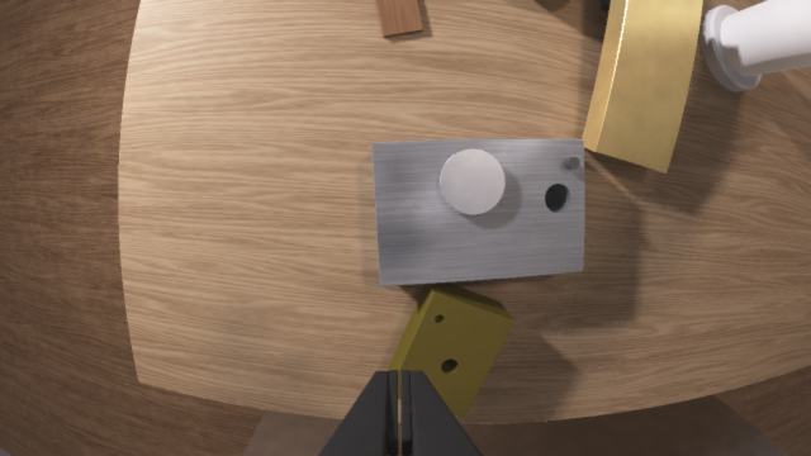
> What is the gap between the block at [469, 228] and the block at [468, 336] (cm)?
About 0.4 cm
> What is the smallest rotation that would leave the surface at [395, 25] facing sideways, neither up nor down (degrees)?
About 89 deg
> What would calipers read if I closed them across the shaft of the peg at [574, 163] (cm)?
About 0.8 cm
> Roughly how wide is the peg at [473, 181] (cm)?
About 4.1 cm
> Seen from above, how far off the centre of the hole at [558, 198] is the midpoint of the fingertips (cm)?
About 11.6 cm
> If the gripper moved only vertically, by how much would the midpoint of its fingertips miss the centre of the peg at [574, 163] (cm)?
About 13.3 cm
